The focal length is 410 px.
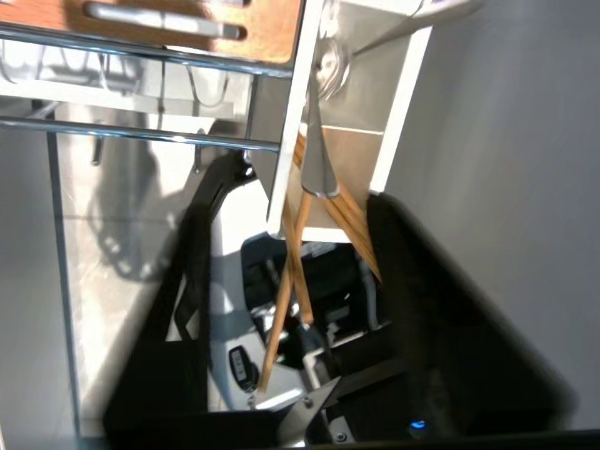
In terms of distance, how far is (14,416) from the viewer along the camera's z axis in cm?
53.2

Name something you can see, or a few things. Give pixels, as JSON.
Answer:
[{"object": "floor", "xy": [124, 250]}, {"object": "pull-out dish rack", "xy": [69, 127]}]

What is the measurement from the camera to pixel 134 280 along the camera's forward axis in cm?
95.2

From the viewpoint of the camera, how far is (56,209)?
79.2cm

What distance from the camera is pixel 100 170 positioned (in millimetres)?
839

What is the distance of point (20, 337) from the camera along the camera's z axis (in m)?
0.56

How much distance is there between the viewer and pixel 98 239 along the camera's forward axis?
0.89 meters

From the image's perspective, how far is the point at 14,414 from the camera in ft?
1.76
